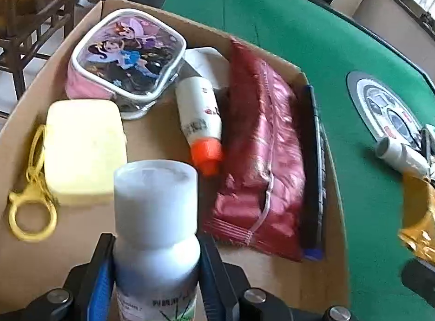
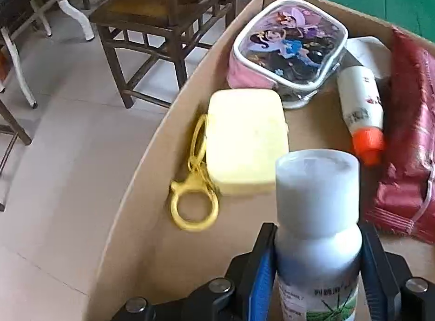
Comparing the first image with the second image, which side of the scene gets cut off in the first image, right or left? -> left
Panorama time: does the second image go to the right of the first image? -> no
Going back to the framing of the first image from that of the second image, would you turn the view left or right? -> right
